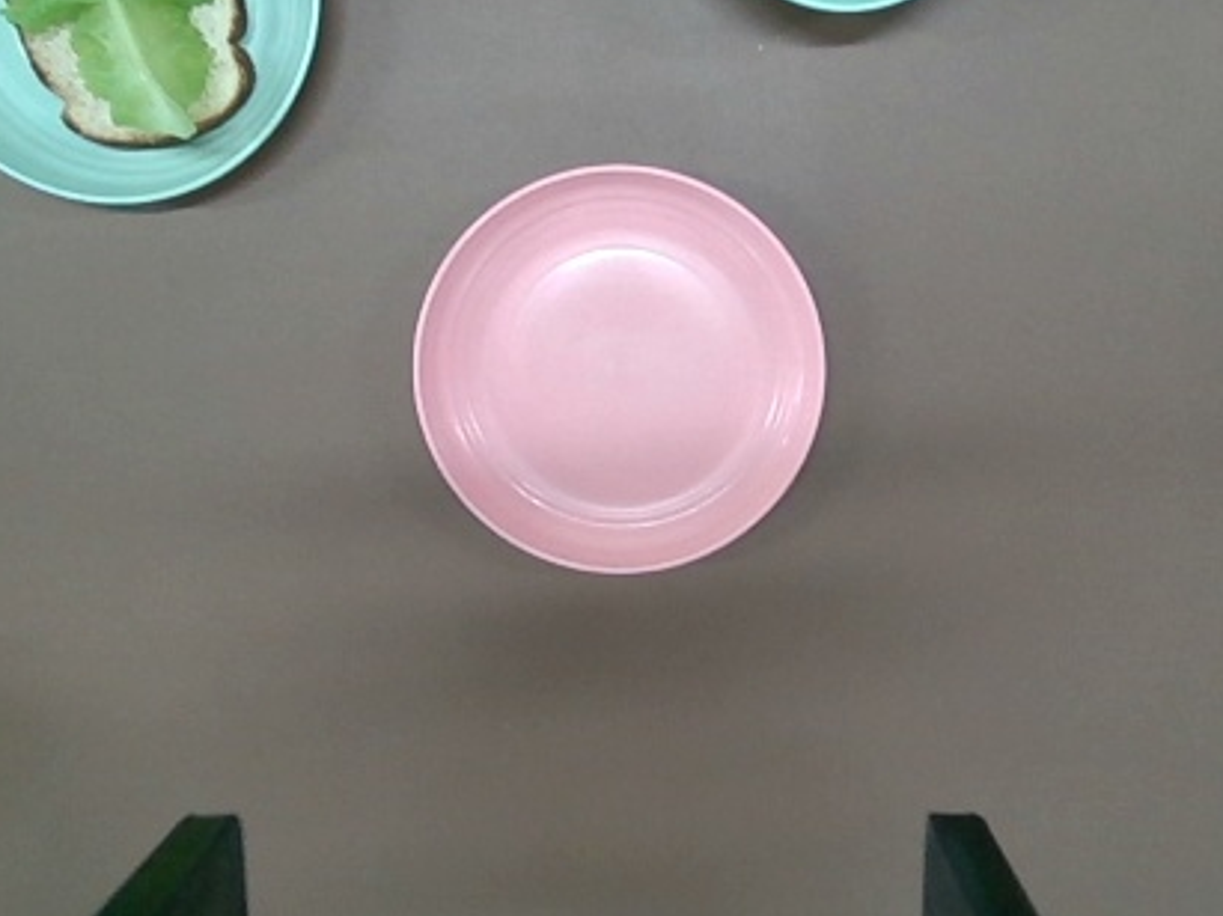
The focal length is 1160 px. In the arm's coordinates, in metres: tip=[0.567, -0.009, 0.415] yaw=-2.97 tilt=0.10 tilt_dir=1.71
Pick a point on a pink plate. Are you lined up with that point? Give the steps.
Pink plate: at (617, 373)
Spot straight below the gripper: (643, 377)
Error right in the image ≈ -0.013 m
Error up in the image ≈ 0.002 m
Image right, in the arm's axes = (cos(yaw), sin(yaw)) = (cos(-2.97), sin(-2.97)) = (-0.985, -0.171)
Image up, in the arm's axes = (-sin(yaw), cos(yaw)) = (0.171, -0.985)
Move = error right · image right + error up · image up = -0.013 · (-0.985, -0.171) + 0.002 · (0.171, -0.985) = (0.013, 0.000) m
Target = tip + move = (0.567, -0.009) + (0.013, 0.000) = (0.580, -0.009) m
Length of the move = √(0.013² + 0.000²) = 0.013 m
Lined up (within 0.02 m)? 0.013 < 0.02, so yes
